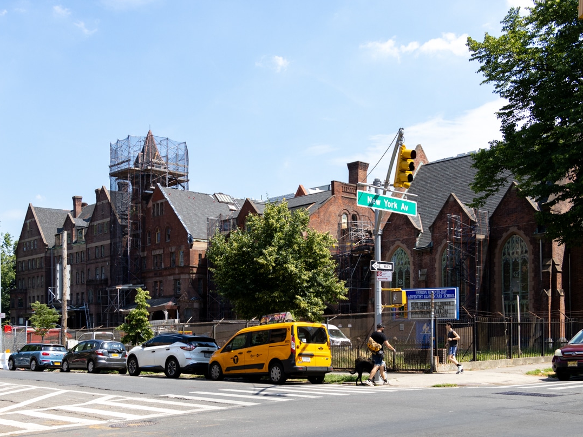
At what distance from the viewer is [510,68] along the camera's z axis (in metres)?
31.0

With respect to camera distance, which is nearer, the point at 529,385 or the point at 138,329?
the point at 529,385

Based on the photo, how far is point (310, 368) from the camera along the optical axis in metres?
19.8

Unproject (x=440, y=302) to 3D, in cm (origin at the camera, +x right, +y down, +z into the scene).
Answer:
(554, 311, 2511)

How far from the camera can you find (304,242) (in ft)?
123

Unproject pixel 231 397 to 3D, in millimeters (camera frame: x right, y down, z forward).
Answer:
(-1428, 4293, 16273)

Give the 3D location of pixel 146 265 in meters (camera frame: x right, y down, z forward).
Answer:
(-14.62, 4.72, 68.47)

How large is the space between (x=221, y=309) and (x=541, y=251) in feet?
101

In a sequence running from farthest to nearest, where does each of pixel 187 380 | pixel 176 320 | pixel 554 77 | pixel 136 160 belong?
pixel 136 160
pixel 176 320
pixel 554 77
pixel 187 380

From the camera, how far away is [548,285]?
1476 inches

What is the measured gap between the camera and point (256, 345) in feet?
68.8

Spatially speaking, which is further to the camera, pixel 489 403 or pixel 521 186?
pixel 521 186

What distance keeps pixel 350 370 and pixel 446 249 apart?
22.5 metres

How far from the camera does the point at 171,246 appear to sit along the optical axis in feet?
213

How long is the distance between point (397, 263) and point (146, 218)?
29878 millimetres

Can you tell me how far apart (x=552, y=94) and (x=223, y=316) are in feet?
125

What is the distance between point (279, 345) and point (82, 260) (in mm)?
62508

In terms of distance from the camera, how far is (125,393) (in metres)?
17.7

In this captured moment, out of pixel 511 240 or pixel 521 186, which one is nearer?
pixel 521 186

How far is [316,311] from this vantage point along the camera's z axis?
121ft

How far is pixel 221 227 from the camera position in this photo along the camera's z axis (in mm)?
60881

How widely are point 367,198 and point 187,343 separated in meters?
9.37

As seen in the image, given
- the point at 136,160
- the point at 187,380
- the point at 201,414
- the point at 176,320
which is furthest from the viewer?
the point at 136,160
